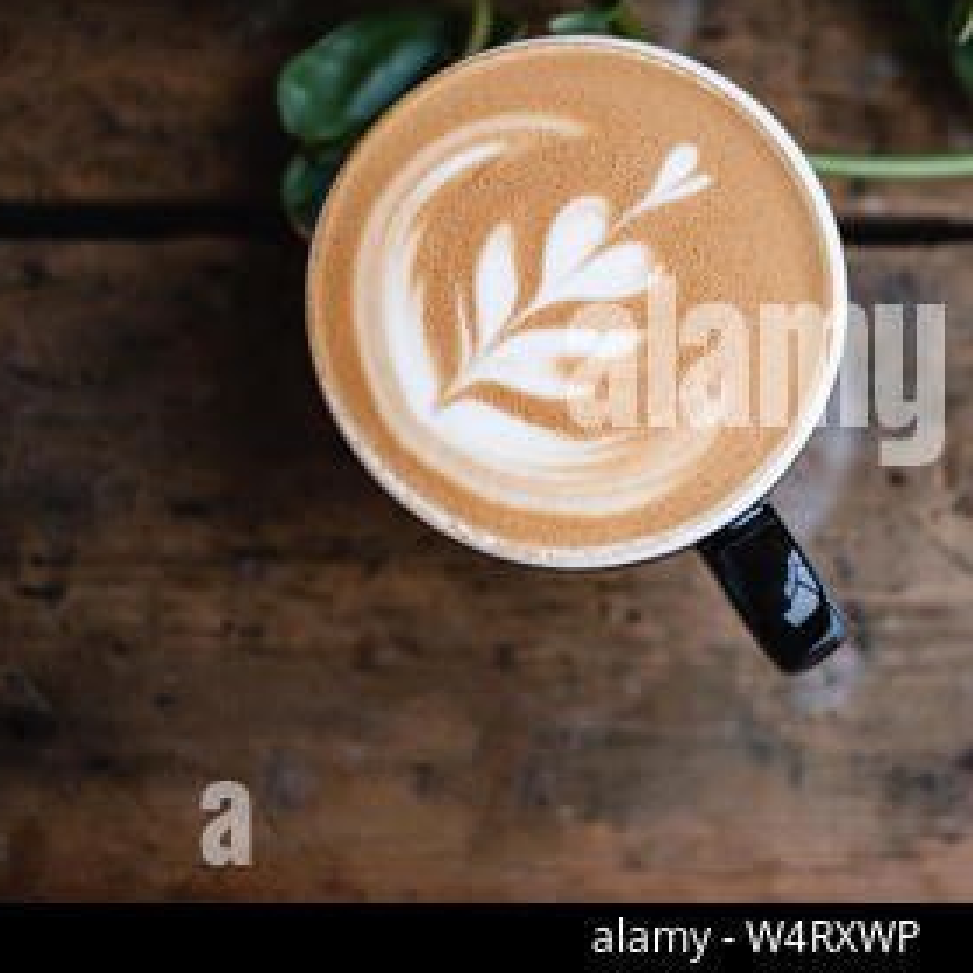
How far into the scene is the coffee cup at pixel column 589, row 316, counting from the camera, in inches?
around 12.9 inches
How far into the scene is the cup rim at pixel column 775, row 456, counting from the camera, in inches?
around 12.8 inches
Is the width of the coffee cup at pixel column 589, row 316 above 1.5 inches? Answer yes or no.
yes
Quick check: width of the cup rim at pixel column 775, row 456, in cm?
around 9.6 centimeters
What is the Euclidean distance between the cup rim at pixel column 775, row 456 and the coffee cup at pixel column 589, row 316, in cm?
around 4.1 centimeters
